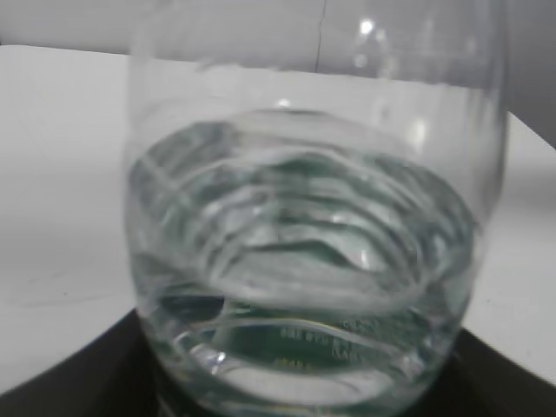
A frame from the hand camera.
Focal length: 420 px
Please verify whether the lens is less than 8cm from the surface at 510,333.
=> No.
Which of the surface at 17,208 and the surface at 78,338 is at the greater distance from the camera? Tell me briefly.
=> The surface at 17,208, by depth.
For the log: distance between the surface at 5,266 and the surface at 78,338? Answer in cm. Tell me briefly.
=> Looks like 5.9cm.
Is the surface at 5,266 at a shallower depth than the surface at 120,169?
=> Yes.
